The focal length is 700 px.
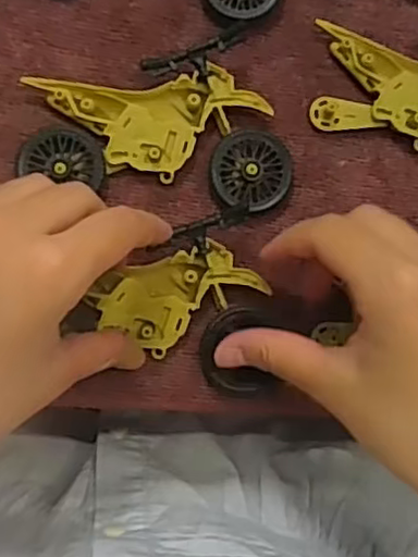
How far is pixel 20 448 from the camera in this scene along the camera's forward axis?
398mm

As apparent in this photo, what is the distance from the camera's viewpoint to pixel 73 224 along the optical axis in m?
0.245

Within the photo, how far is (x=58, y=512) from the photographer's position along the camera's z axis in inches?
13.51

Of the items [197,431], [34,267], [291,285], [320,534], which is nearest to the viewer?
[34,267]

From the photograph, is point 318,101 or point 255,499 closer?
point 318,101

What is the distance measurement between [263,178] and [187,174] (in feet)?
0.113

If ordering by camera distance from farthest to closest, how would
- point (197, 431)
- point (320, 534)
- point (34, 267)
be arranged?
point (197, 431) > point (320, 534) > point (34, 267)

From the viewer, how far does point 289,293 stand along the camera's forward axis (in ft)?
1.016

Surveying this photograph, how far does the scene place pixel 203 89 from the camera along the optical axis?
1.031 ft

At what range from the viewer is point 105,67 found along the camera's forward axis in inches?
12.58

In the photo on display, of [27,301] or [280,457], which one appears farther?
[280,457]

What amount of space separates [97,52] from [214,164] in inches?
2.91

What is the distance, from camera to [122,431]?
398 millimetres

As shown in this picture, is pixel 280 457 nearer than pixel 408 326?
No

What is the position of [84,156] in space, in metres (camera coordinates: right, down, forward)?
(-0.055, -0.054, 0.311)

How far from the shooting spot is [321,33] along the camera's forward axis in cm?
32.8

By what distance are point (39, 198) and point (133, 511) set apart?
0.558ft

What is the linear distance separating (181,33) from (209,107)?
0.125ft

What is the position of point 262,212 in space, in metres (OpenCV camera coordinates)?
(0.025, -0.030, 0.321)

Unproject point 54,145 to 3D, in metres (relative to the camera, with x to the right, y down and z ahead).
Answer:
(-0.067, -0.058, 0.310)

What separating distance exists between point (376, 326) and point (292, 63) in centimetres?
14.8

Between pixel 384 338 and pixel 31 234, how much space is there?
0.404 ft

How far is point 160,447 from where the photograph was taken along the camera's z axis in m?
0.386
